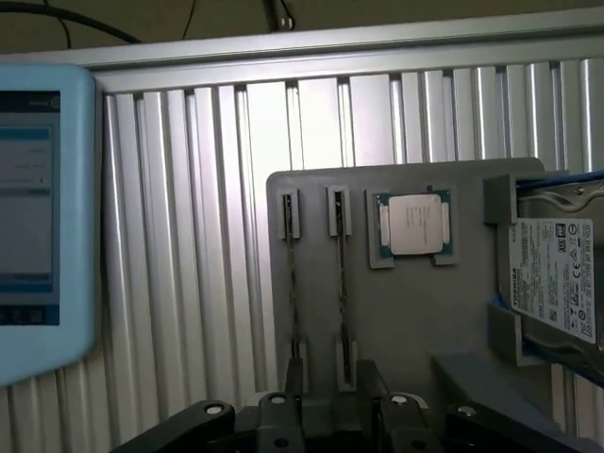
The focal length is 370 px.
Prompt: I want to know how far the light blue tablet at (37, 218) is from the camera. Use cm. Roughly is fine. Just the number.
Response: 26

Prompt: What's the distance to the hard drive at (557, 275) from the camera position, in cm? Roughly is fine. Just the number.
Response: 20

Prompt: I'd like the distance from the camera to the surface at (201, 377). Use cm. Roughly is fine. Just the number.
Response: 29

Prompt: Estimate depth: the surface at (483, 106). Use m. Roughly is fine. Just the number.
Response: 0.28

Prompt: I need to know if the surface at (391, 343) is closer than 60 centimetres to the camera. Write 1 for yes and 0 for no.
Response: 1

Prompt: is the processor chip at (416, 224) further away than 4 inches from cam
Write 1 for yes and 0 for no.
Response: 1

